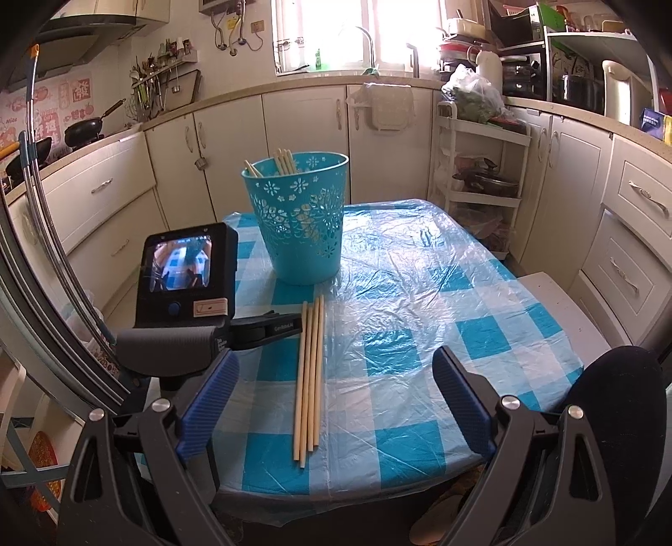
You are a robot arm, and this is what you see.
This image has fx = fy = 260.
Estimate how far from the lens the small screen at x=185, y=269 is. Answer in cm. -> 17.2cm
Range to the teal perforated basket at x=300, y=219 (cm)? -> 28.5cm
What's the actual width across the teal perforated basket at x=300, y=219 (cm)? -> 11.0cm
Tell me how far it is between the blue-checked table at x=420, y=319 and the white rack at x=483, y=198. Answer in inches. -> 32.6in
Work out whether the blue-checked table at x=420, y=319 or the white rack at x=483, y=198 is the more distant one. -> The white rack
